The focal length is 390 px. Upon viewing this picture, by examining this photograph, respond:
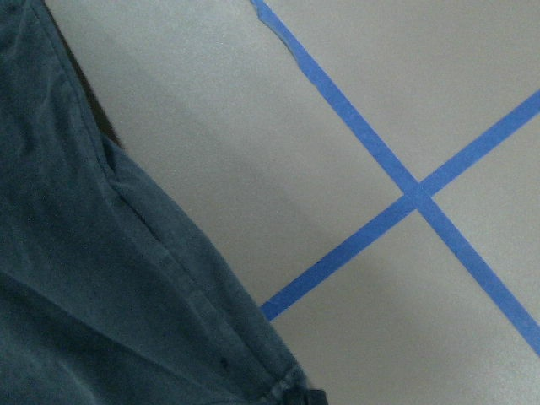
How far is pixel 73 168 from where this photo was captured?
0.744 feet

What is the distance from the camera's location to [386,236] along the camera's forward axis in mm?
216

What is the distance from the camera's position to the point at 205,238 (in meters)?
0.210

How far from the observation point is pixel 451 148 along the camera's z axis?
0.219 m

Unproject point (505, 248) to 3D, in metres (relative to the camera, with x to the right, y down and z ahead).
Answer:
(0.126, 0.025, 0.209)

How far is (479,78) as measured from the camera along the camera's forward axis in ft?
0.728

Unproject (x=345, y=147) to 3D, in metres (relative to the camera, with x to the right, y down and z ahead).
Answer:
(0.043, -0.031, 0.224)

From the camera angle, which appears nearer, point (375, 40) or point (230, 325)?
point (230, 325)

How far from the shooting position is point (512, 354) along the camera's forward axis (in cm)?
20.2

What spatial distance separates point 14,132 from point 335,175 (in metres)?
0.194

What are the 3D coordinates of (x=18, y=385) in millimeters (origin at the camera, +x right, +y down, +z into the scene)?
(-138, 101, 213)

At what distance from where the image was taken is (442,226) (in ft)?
0.700

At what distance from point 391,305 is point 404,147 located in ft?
0.289

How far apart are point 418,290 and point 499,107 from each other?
11.2 centimetres

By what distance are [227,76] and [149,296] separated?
0.136m

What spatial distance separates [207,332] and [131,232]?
0.226ft

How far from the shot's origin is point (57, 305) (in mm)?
217

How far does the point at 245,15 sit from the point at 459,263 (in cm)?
19.2

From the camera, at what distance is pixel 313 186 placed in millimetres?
223

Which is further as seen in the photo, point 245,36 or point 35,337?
point 245,36

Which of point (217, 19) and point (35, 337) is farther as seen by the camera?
point (217, 19)
